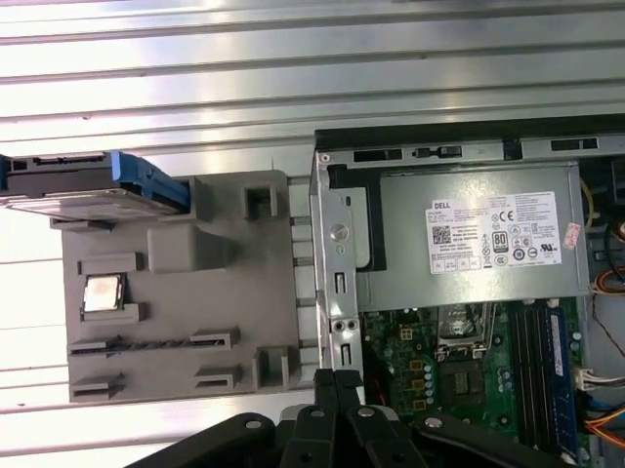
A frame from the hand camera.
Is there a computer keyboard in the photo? No, there isn't one.
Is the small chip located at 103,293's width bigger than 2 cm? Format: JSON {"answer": true}
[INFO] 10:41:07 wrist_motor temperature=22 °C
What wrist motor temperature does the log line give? 22 °C
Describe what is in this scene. An open computer case with a Dell power supply and a green circuit board is on the right, on a ridged metal surface. To its left is a grey holder carrying a drive with blue ends and a small square silver chip. Black gripper parts show at the bottom edge.
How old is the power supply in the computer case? The photo can't show its age.
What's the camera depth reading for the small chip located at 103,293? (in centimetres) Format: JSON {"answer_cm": 35.4}
